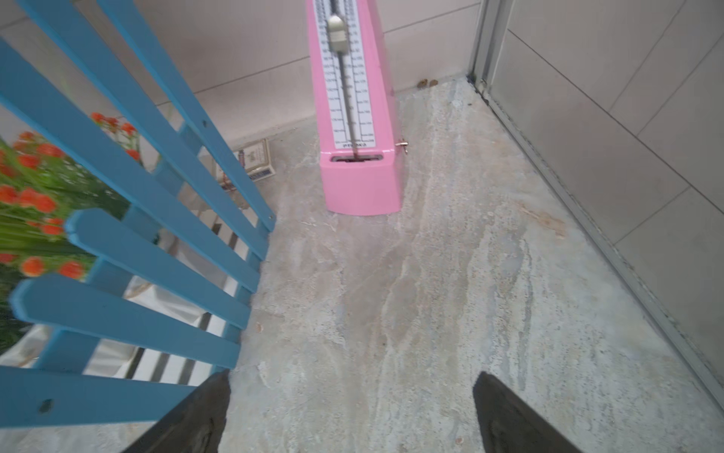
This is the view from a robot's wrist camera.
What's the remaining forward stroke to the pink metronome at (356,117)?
7.5 in
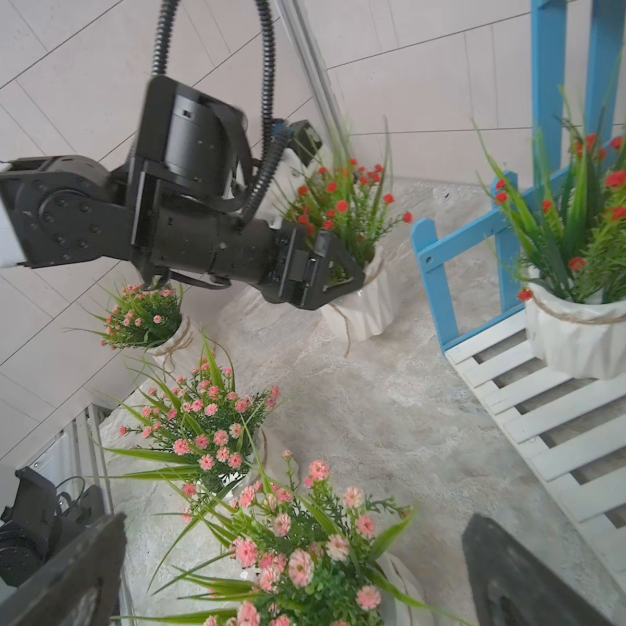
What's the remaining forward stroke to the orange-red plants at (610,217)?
6.2 in
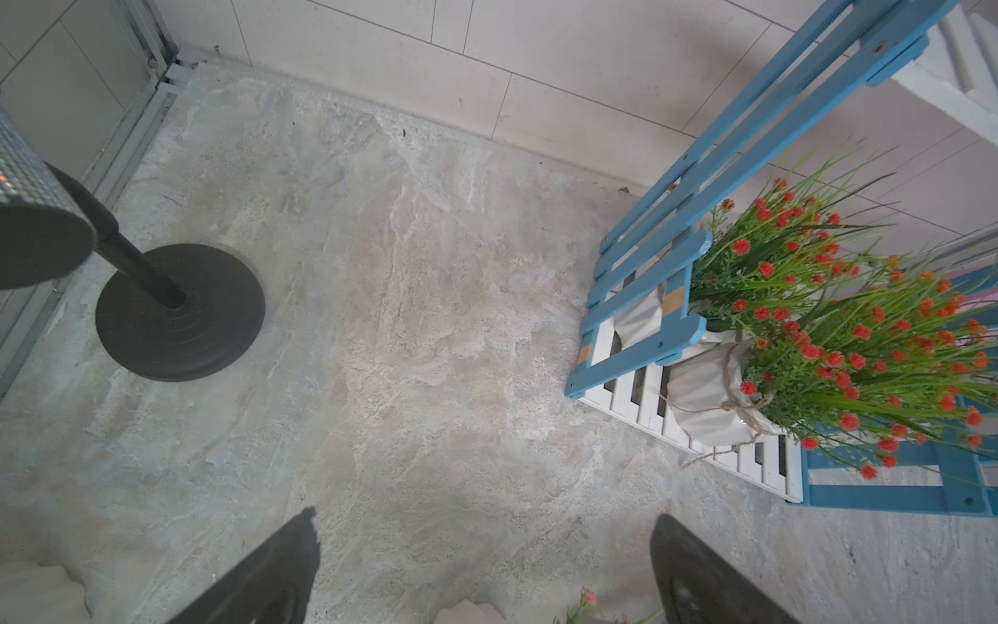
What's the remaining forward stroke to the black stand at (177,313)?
7.6 in
